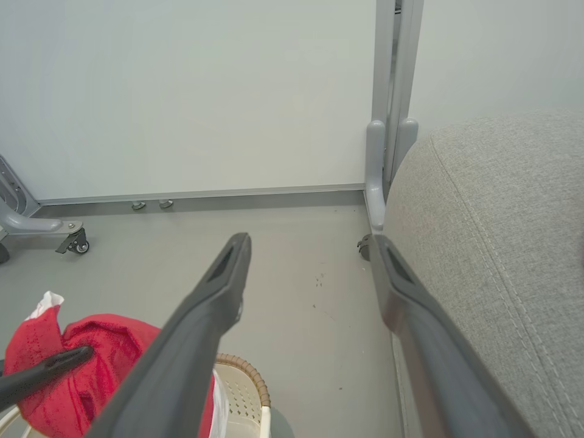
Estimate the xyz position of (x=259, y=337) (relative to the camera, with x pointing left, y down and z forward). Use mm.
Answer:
(59, 215, 539)

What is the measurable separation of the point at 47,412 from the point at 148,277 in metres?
0.529

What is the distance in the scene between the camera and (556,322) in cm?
16.3

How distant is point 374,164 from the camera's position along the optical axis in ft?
2.256

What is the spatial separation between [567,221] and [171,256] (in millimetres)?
724

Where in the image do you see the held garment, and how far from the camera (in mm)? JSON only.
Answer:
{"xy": [86, 365], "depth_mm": 205}

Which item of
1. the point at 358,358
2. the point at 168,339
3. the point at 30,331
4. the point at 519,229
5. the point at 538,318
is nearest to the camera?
the point at 168,339

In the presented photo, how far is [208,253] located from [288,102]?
0.393 meters

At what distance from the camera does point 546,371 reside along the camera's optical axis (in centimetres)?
15.3

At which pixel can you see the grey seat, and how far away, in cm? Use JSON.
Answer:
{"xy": [486, 231], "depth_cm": 23.0}

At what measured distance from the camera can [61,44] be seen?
0.585 metres

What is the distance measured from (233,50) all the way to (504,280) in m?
0.587

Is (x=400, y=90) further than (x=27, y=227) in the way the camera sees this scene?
No

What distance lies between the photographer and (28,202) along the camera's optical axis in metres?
0.838

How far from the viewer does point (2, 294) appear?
699mm

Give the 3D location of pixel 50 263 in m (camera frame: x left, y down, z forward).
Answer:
(0.622, 0.114, 0.763)

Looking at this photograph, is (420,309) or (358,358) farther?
(358,358)

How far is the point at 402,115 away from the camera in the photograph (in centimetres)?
62.3

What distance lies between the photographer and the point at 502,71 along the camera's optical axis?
552 mm
